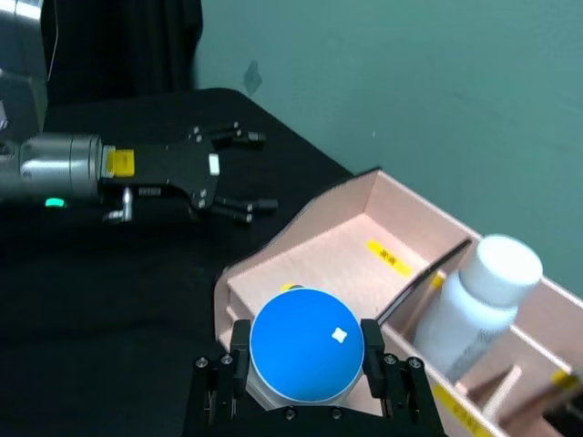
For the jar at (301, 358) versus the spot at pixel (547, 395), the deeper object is the spot at pixel (547, 395).
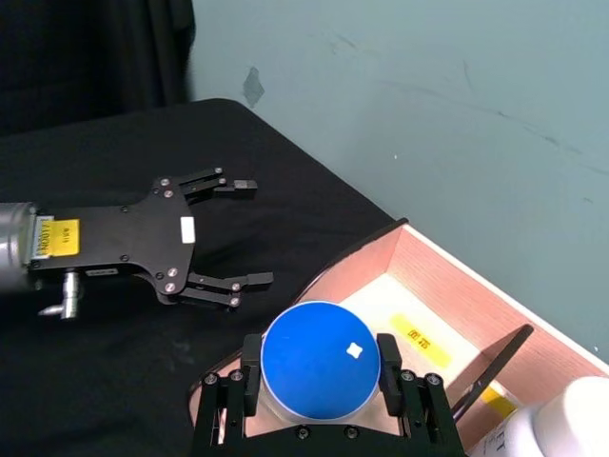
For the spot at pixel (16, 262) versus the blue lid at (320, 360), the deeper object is the spot at pixel (16, 262).
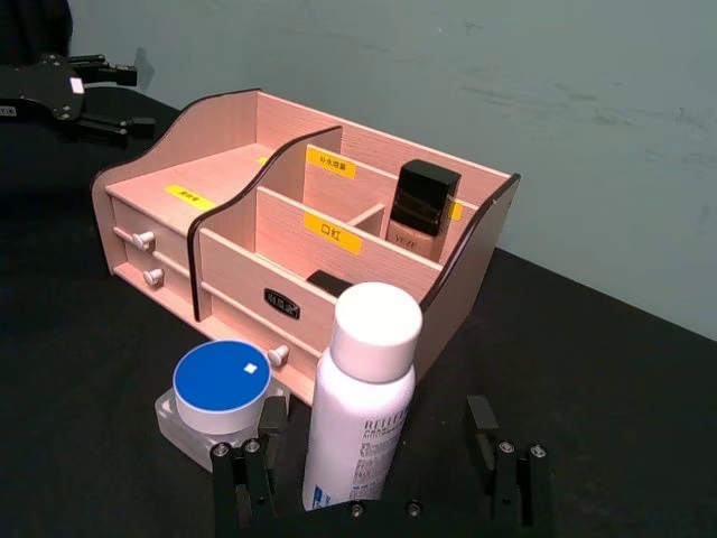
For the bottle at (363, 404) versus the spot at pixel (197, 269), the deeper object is the spot at pixel (197, 269).
